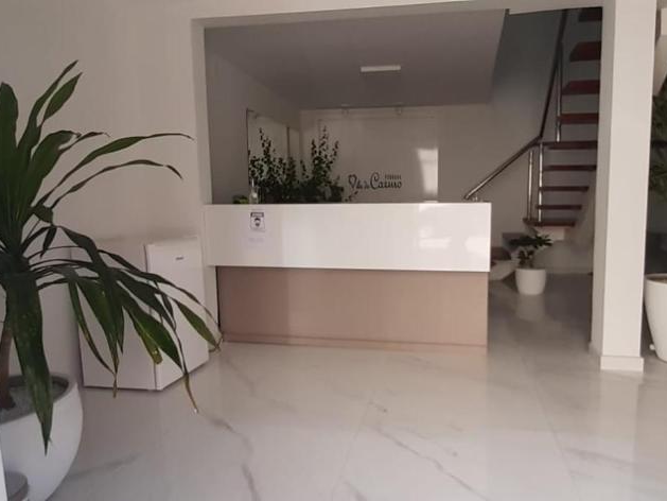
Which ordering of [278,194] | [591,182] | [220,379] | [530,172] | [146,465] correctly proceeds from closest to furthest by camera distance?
[146,465]
[220,379]
[278,194]
[591,182]
[530,172]

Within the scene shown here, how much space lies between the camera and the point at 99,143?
2728 mm

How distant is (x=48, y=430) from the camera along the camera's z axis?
110 cm

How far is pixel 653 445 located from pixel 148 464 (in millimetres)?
1916

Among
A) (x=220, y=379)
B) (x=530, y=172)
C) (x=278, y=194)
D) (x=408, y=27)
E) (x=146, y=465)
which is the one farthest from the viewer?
(x=530, y=172)

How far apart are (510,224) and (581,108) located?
5.45 ft

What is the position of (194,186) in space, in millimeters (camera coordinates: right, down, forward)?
(-852, -404, 3013)

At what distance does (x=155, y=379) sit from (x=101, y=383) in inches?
13.3

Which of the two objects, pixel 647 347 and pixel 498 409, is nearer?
pixel 498 409

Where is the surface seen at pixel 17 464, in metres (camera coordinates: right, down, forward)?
(-0.88, 0.60, 1.41)

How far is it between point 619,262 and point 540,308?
161cm

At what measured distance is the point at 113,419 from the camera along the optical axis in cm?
218

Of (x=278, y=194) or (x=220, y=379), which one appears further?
(x=278, y=194)

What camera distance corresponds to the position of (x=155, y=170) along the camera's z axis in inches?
119

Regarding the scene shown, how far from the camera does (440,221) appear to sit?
2623 millimetres

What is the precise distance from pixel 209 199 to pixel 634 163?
8.27ft

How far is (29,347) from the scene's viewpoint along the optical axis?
1125 mm

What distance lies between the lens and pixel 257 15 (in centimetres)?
279

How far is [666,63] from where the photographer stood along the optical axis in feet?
8.17

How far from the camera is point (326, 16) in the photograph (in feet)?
8.96

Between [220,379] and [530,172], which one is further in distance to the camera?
[530,172]

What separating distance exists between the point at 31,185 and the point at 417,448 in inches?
60.0

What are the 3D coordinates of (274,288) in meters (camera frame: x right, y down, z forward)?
(-0.37, 0.25, 3.10)
